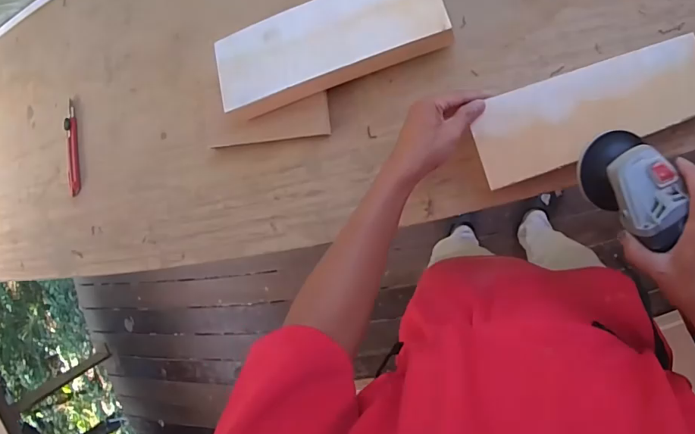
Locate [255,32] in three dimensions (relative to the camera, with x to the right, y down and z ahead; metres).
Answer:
(-0.126, -0.220, 0.550)

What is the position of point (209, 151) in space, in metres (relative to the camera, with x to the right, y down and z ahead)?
(-0.204, -0.083, 0.657)

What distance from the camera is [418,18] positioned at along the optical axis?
0.489m

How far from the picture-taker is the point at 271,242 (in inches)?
25.90

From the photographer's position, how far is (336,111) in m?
0.597

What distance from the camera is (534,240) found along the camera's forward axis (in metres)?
1.050

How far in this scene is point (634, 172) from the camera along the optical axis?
1.158ft

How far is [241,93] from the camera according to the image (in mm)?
568

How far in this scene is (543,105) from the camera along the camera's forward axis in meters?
0.464

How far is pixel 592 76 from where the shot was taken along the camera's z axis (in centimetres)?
44.1

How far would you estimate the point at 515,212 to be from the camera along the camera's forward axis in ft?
4.328
